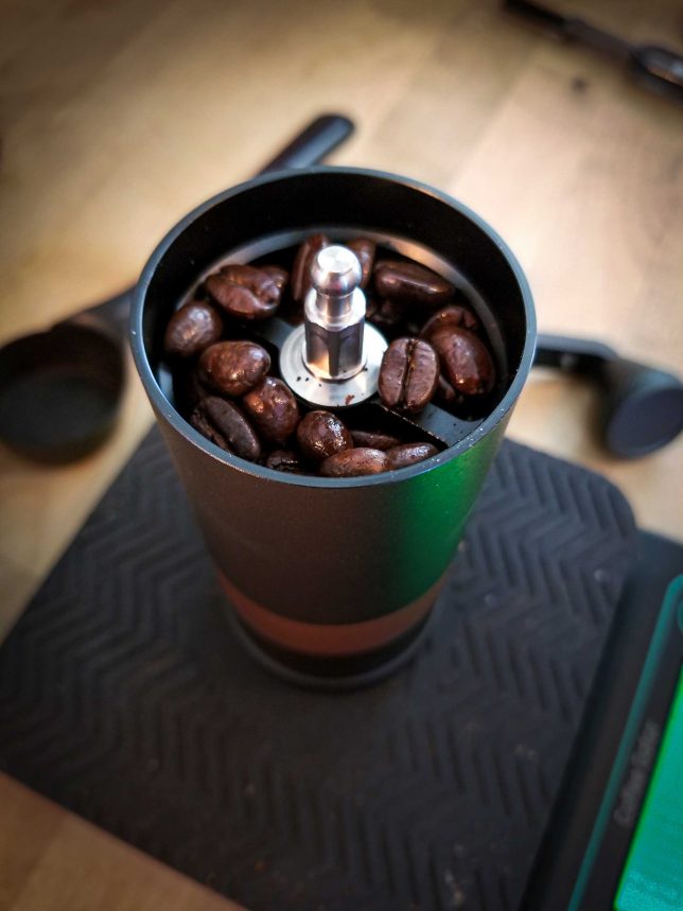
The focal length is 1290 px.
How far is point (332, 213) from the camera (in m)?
0.202
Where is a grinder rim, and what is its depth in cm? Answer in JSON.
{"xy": [324, 480], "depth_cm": 16.8}
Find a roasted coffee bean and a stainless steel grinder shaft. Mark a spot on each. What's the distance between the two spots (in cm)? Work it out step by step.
Roasted coffee bean: at (410, 283), depth ≈ 19.5 cm
Stainless steel grinder shaft: at (333, 335), depth ≈ 18.2 cm
Difference in the image plane ≈ 1.5 cm
Depth difference = 19.5 - 18.2 = 1.3 cm
Straight-line distance = √(difference in the image plane² + depth difference²) = √(1.5² + 1.3²) = 2.0 cm
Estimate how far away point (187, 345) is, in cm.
19.1
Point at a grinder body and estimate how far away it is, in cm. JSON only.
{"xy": [335, 528], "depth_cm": 17.8}
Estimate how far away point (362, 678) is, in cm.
24.4
